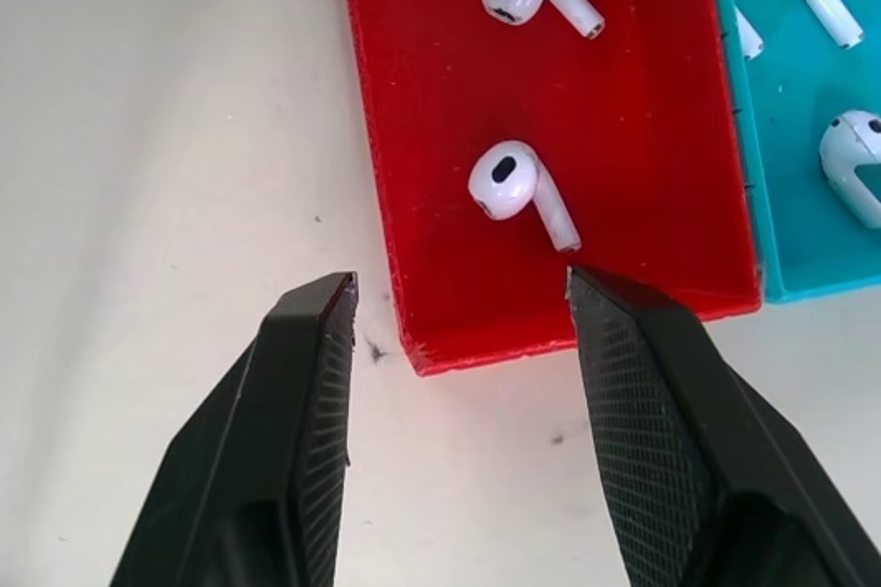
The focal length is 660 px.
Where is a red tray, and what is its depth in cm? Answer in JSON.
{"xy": [623, 111], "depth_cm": 18.3}
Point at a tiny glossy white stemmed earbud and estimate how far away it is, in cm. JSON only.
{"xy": [858, 138], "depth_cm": 17.2}
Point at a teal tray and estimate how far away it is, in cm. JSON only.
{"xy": [789, 91], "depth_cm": 18.5}
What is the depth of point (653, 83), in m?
0.18
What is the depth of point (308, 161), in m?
0.18
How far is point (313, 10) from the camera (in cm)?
18.6
